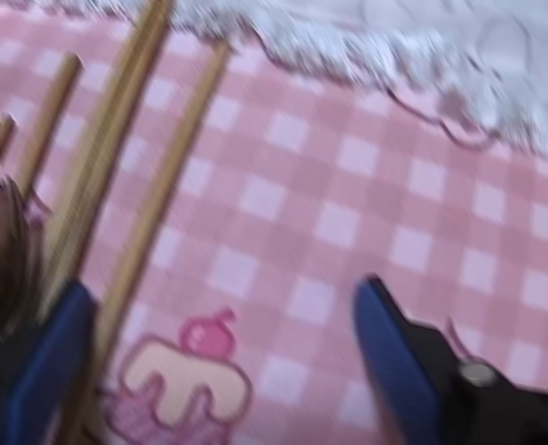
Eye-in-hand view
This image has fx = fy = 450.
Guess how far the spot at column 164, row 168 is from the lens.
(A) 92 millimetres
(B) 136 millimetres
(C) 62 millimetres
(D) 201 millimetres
B
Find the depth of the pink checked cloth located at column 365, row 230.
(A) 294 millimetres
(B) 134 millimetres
B
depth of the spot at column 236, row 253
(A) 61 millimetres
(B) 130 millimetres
B
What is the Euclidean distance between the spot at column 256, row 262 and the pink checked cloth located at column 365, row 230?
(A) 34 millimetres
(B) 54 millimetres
A
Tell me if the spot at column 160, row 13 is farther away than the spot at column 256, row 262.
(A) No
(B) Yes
B
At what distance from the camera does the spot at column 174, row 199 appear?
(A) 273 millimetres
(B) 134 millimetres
B
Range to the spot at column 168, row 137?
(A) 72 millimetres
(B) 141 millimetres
B
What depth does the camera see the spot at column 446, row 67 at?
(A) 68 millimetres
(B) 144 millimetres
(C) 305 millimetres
B
